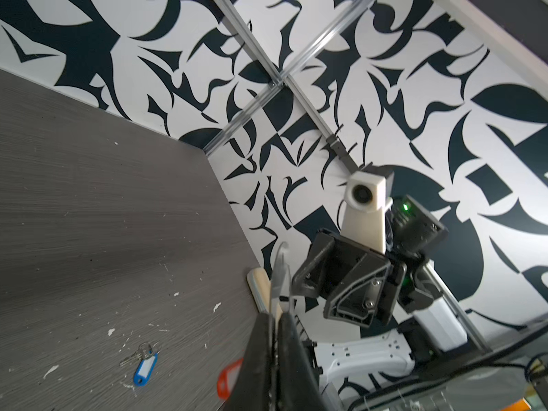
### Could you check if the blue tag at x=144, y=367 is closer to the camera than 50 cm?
yes

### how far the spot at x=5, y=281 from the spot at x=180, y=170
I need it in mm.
About 502 mm, straight-line.

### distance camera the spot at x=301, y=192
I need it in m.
0.855 m, roughly.

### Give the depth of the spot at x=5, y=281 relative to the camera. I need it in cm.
Somewhere near 29.3 cm.

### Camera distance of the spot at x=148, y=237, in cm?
Maybe 50.2 cm.

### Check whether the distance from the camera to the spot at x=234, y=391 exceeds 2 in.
yes

